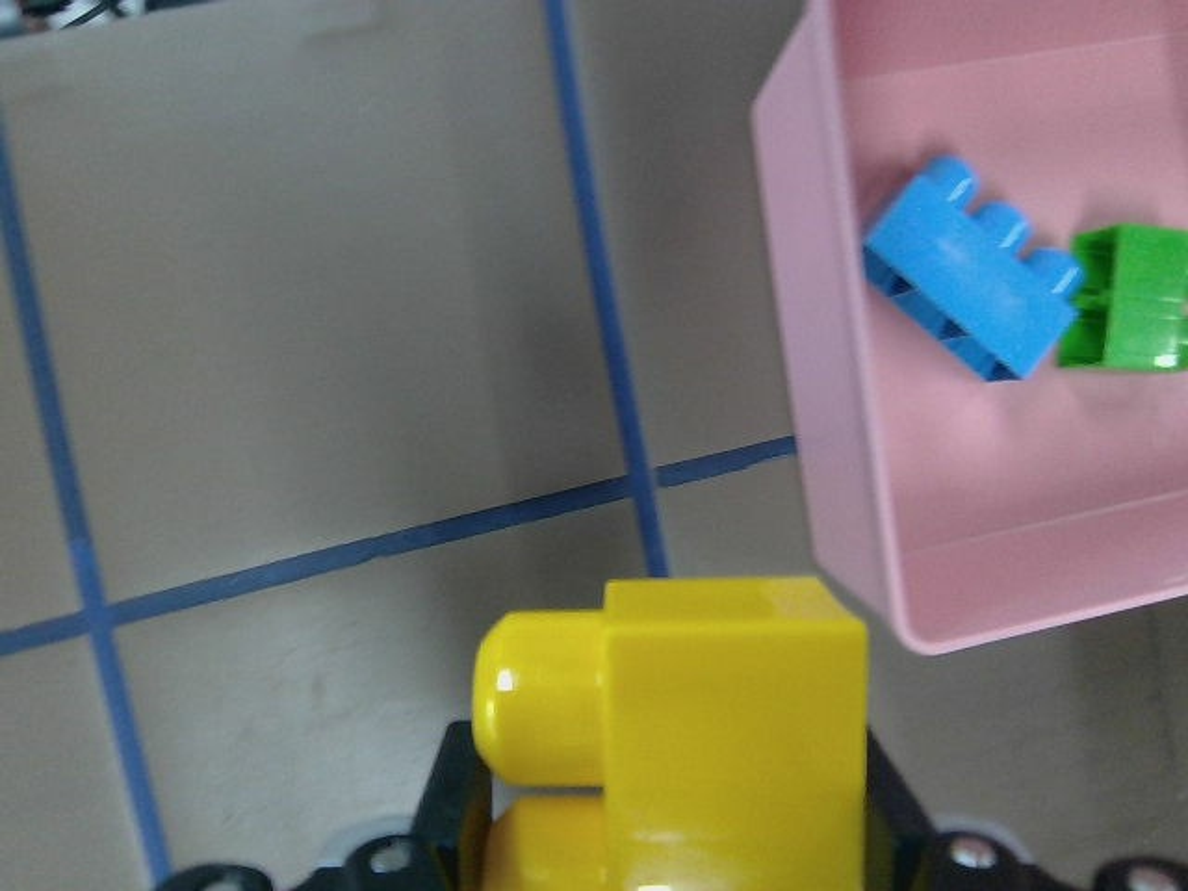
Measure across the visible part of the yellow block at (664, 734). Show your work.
Actual span ≈ 6.0 cm
Edges: (474, 734), (865, 734)
Span in pixels = 865 - 474 = 391 px
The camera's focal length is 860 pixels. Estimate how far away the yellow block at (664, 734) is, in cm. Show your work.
Distance from the camera = focal length · actual span / span in pixels = 860 · 6.0 / 391 = 13.2 cm
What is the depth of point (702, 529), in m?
0.400
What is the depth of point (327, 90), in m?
0.375
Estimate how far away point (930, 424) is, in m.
0.406
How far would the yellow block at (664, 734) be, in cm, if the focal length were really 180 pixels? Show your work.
Distance from the camera = focal length · actual span / span in pixels = 180 · 6.0 / 391 = 2.8 cm
